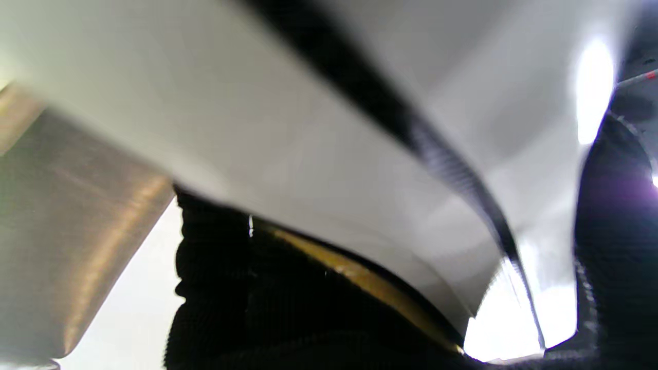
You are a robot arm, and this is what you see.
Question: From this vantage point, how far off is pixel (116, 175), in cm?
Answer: About 38 cm.

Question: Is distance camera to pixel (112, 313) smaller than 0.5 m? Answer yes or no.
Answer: yes

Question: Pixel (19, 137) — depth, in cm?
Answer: Maybe 34 cm.

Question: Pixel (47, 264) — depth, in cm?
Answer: 34 cm, roughly.

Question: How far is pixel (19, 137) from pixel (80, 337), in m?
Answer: I get 0.26 m.

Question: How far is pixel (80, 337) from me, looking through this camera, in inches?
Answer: I'd estimate 14 in.

